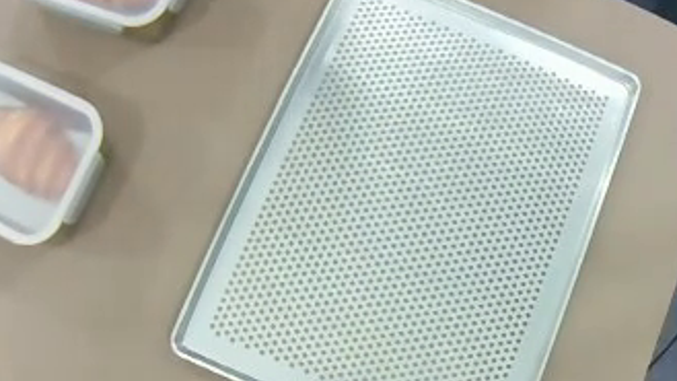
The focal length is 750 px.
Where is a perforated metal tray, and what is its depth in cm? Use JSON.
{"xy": [418, 211], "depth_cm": 65.9}
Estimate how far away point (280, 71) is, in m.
0.668
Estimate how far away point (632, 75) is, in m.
0.703
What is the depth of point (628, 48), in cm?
71.3
